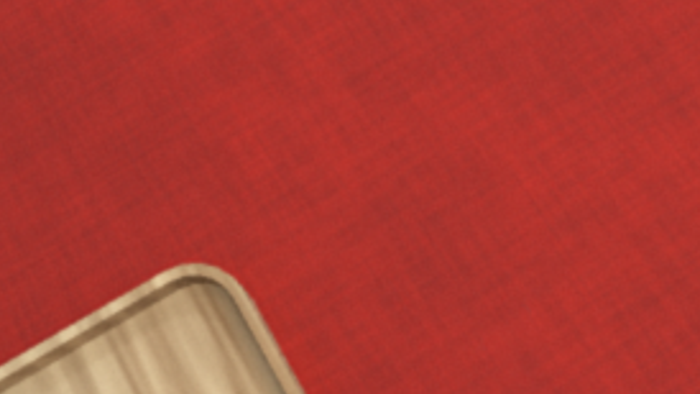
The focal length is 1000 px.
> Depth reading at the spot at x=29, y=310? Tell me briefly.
11 in or so.
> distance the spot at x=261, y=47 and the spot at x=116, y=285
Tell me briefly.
My estimate is 3 in.
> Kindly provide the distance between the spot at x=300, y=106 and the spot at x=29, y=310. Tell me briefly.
roughly 4 in
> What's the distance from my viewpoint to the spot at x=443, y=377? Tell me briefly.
Roughly 10 in.
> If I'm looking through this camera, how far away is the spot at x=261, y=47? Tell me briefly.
I'd estimate 11 in.
